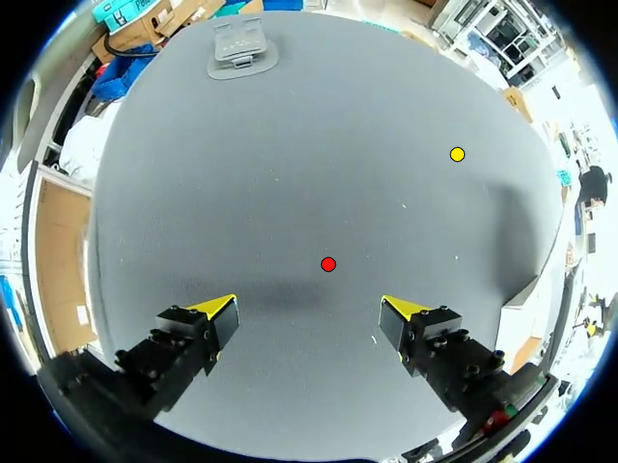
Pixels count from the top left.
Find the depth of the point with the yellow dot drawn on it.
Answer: Approximately 18cm.
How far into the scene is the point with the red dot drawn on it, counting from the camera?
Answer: Approximately 15cm.
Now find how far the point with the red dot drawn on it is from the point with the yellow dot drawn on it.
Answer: Approximately 20cm.
